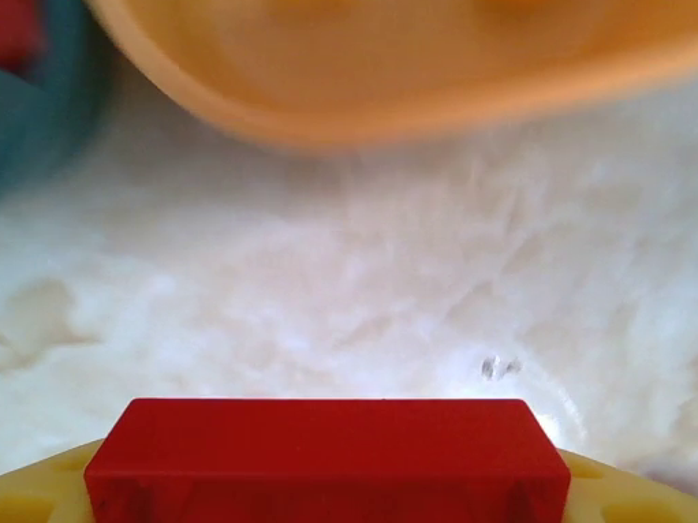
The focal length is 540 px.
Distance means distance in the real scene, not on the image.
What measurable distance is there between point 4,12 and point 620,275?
0.20 m

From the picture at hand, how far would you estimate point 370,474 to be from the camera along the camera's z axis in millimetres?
69

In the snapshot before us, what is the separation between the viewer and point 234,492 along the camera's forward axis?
0.222 ft

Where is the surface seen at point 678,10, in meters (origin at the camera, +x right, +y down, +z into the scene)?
(0.082, -0.063, 0.139)

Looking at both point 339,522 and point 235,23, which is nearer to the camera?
point 339,522

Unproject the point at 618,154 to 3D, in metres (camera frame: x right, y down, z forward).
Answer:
(0.091, -0.036, 0.187)

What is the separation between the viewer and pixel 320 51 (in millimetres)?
170

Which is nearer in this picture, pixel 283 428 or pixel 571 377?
pixel 283 428

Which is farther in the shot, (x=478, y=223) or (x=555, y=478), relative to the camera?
(x=478, y=223)

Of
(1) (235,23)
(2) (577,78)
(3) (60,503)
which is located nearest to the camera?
(3) (60,503)

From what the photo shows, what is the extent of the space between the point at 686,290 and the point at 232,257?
0.16 metres

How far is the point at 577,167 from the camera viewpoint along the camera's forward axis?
0.19m

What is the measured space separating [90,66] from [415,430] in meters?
0.13

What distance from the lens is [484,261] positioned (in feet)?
0.61

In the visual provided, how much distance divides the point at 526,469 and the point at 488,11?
0.15m

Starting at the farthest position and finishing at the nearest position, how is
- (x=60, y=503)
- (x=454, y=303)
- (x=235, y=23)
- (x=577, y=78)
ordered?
(x=454, y=303) > (x=235, y=23) > (x=577, y=78) > (x=60, y=503)

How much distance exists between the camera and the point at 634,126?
0.19 metres

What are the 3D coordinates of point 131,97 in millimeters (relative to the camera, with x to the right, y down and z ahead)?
(-70, -52, 170)

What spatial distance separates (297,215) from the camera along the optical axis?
0.18m

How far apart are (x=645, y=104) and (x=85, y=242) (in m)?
0.19

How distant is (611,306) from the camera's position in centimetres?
19.3

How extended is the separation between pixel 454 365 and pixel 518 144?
0.257ft

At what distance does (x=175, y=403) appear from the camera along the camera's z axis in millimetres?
80
